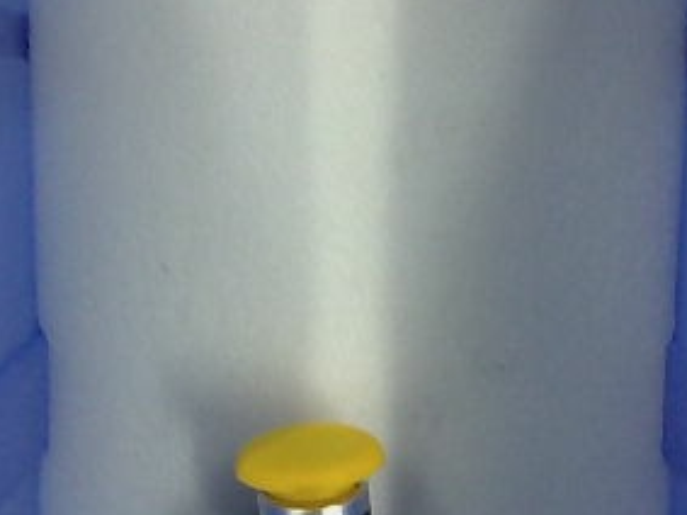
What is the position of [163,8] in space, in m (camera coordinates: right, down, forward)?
(-0.047, -0.065, 0.293)

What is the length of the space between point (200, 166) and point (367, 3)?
61 millimetres

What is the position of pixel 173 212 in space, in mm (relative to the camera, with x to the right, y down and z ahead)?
(-45, -12, 299)

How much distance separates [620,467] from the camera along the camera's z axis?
313 mm

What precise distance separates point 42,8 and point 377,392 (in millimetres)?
134

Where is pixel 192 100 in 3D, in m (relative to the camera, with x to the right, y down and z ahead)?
(-0.040, -0.041, 0.296)

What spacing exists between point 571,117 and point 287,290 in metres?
0.089

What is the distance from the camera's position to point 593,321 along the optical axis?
30.7cm

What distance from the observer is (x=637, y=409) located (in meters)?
0.312

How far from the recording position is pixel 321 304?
0.304m

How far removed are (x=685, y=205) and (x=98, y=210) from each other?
15.6cm

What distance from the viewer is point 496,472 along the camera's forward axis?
0.312 m

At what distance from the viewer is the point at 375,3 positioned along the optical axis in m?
0.295

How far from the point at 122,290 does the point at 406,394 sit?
3.21 inches

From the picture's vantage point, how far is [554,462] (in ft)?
1.023

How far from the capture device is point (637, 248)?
306 mm

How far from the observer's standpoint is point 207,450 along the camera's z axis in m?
0.308

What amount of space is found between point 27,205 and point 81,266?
0.071 feet
